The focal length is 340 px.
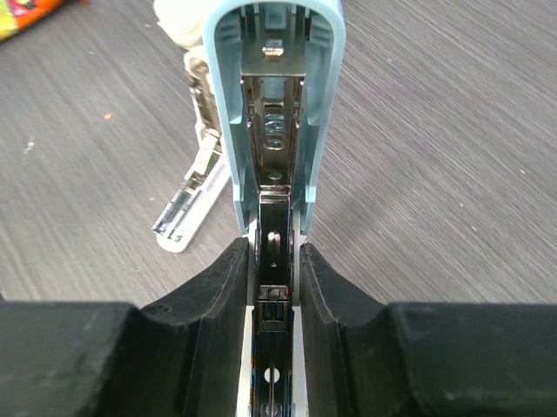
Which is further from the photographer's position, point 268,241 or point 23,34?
point 23,34

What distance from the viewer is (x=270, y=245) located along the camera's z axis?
0.429ft

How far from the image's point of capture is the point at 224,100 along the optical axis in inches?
3.34

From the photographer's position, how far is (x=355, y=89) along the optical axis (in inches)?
12.73

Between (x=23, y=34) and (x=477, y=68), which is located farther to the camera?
(x=23, y=34)

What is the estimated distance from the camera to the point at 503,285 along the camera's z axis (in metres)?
0.262

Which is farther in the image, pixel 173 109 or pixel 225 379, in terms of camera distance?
pixel 173 109

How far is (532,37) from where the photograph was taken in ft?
1.007

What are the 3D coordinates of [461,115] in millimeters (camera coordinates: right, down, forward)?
(161, -83, 300)

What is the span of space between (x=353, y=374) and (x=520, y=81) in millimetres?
346

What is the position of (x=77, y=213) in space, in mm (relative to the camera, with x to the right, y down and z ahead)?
(-203, 5, 340)

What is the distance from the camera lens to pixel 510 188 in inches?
10.96

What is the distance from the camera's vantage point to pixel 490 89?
30.2cm

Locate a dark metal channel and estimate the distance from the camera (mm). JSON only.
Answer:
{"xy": [274, 87], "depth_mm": 91}

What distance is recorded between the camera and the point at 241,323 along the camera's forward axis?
0.114 meters

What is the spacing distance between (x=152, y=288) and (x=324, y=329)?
276 mm

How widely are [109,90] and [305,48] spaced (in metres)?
0.358

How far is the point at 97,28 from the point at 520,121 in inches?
17.98
